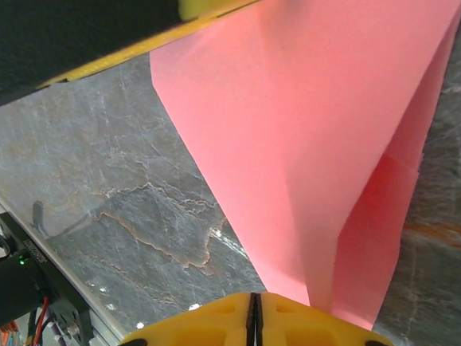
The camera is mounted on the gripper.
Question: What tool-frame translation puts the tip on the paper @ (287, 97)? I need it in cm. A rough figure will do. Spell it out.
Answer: Right: one centimetre; up: six centimetres; forward: two centimetres.

